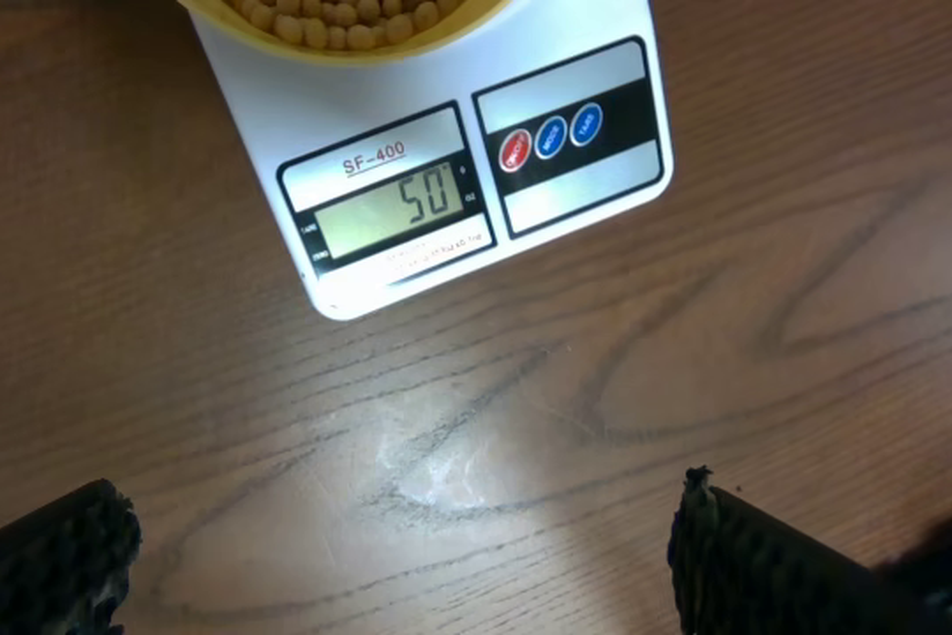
Find the distance between the scale @ column 445, row 157 and the camera.
A: 2.102 meters
B: 0.445 meters
C: 0.967 meters
D: 0.205 meters
D: 0.205 meters
What is the fingertip distance to the display @ column 406, row 203?
A: 0.288 meters
B: 0.135 meters
B: 0.135 meters
Q: in the end effector's frame, how should the end effector translate to align with the scale @ column 445, row 157?
A: 0.014 meters right, 0.034 meters up
B: 0.014 meters right, 0.034 meters down
A: 0.014 meters right, 0.034 meters up
